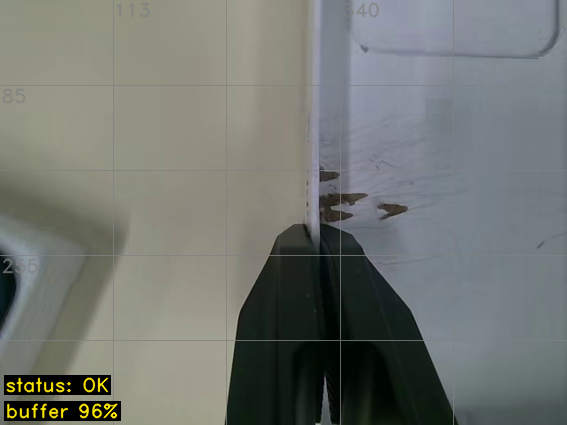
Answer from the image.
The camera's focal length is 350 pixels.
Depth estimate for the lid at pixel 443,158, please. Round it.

Approximately 11 cm.

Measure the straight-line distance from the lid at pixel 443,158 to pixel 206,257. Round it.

Approximately 8 cm.

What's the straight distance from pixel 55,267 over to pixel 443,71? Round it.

Approximately 14 cm.

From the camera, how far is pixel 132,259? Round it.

Approximately 11 cm.

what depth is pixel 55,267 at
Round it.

Approximately 10 cm.

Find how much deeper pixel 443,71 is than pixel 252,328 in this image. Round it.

Approximately 5 cm.

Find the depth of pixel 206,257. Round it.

Approximately 11 cm.

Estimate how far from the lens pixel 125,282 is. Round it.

Approximately 11 cm.

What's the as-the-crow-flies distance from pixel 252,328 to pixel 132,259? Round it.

Approximately 6 cm.

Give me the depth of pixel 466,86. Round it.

Approximately 11 cm.

